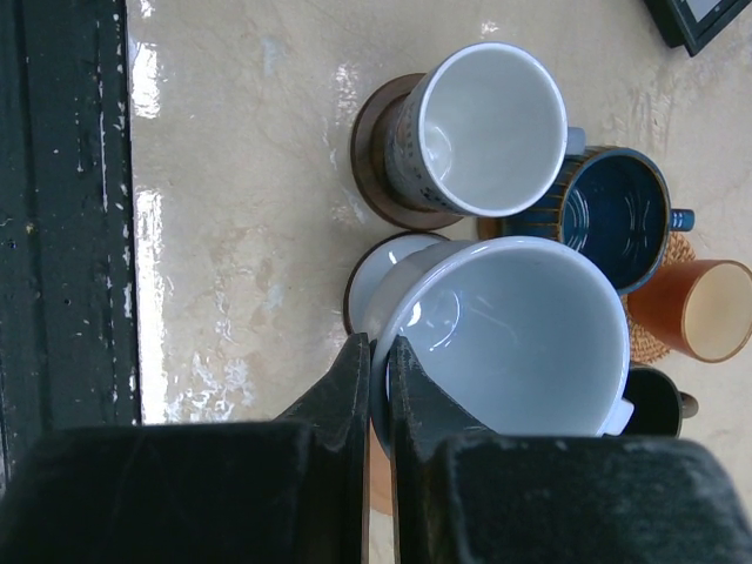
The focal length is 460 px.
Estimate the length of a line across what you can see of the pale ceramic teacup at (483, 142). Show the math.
Physical size ~ 6.8 cm
Opposite edges: (421, 80), (538, 197)
Apparent size = sqrt((538 - 421)**2 + (197 - 80)**2) = 165 px
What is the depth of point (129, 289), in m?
0.240
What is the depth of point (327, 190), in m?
0.263
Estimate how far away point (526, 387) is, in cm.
17.7
